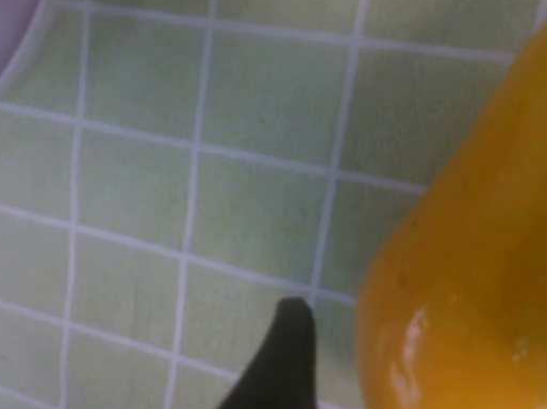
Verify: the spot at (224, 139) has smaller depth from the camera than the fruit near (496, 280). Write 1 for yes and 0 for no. 0
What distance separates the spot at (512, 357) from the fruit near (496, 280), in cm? Straight line: 1.7cm.
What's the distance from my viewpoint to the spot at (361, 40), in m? Maybe 0.194m.
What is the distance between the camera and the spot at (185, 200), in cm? The depth is 22.3cm.
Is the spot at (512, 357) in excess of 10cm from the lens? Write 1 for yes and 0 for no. 1
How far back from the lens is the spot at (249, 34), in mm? Somewhere near 205mm.
